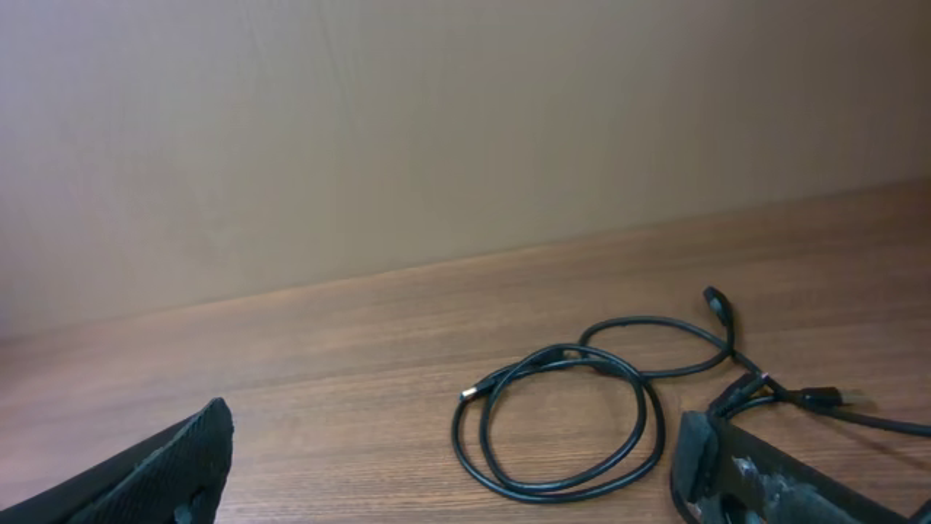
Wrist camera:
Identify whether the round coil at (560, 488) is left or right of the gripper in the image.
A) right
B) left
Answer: A
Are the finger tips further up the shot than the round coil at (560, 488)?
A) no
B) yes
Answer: B
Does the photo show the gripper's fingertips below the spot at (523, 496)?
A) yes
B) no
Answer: B
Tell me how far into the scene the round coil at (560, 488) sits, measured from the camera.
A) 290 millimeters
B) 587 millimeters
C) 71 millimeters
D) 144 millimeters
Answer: A
